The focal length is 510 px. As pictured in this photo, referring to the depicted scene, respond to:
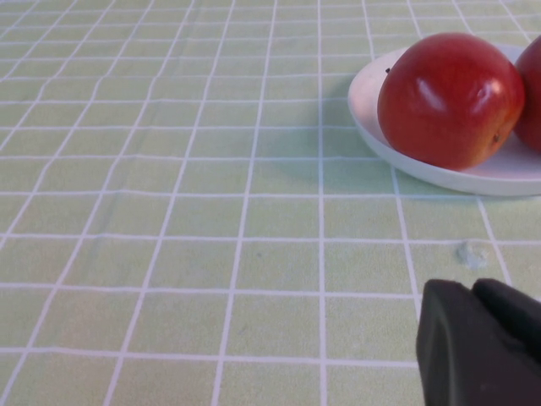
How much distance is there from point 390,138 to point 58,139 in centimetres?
24.9

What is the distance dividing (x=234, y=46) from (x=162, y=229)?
0.836ft

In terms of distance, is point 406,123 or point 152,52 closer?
point 406,123

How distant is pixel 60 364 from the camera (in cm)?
24.7

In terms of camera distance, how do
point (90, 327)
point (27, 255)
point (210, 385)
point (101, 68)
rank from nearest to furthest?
point (210, 385) → point (90, 327) → point (27, 255) → point (101, 68)

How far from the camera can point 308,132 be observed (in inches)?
14.98

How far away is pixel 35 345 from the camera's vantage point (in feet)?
0.839

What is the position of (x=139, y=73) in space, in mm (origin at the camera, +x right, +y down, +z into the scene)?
(-116, -125, 469)

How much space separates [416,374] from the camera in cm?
23.1

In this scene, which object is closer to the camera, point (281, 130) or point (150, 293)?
point (150, 293)

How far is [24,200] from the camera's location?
13.43 inches

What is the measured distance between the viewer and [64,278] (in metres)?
0.287

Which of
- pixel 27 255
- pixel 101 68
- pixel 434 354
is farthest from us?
pixel 101 68

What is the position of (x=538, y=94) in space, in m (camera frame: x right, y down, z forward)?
(0.158, -0.068, 0.300)

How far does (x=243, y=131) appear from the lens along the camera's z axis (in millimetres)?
387

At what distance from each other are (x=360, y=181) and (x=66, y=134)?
0.230 metres

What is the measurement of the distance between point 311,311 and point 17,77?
0.379 metres

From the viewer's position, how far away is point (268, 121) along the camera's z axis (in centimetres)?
39.6

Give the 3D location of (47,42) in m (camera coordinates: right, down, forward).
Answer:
(-0.227, -0.173, 0.533)

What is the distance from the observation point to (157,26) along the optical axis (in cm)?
54.6

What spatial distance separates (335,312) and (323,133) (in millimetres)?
162

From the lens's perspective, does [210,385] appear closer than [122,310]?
Yes

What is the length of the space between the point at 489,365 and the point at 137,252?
0.249m
